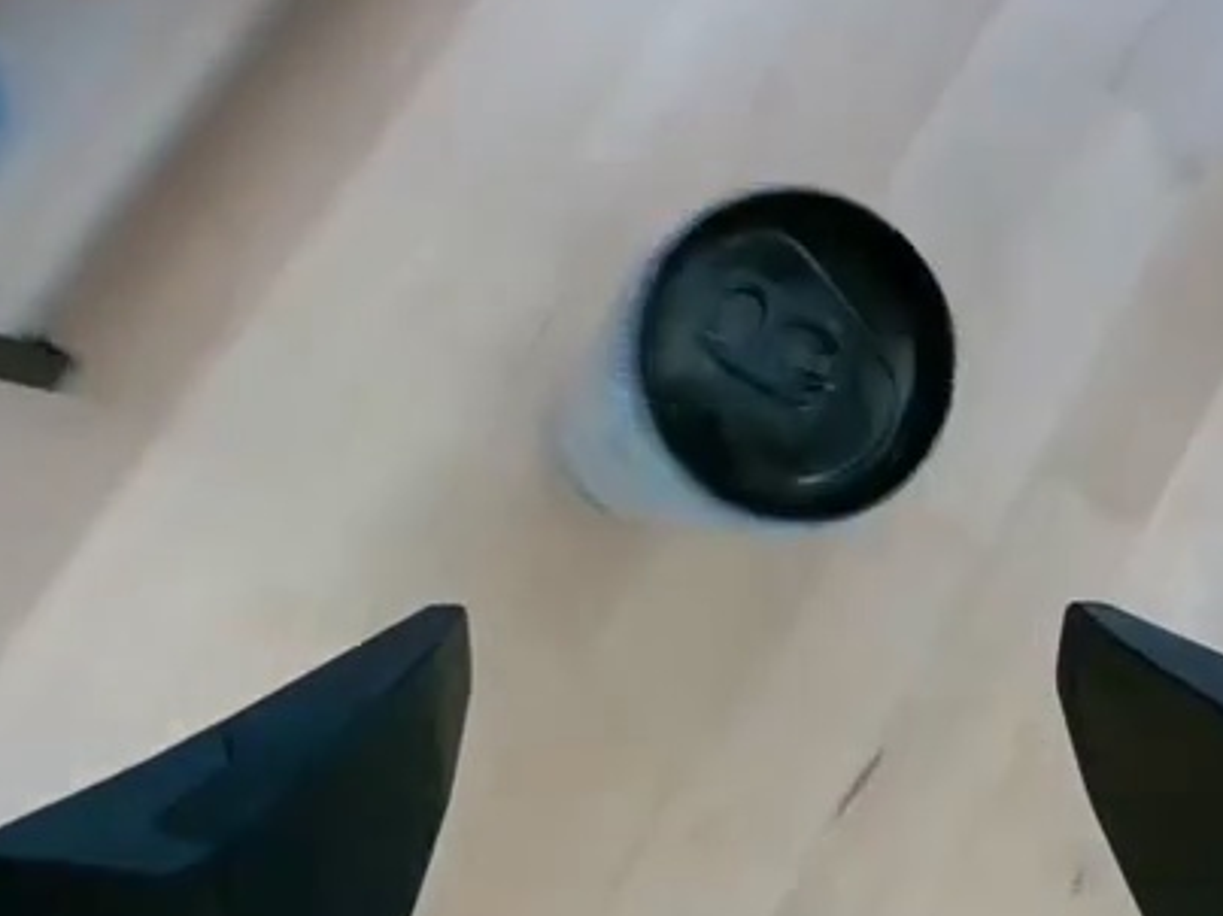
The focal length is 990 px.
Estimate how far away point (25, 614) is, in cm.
27.1
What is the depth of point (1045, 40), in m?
0.339
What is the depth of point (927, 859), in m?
0.322
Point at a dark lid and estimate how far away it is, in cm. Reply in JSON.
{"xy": [796, 347], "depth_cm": 15.7}
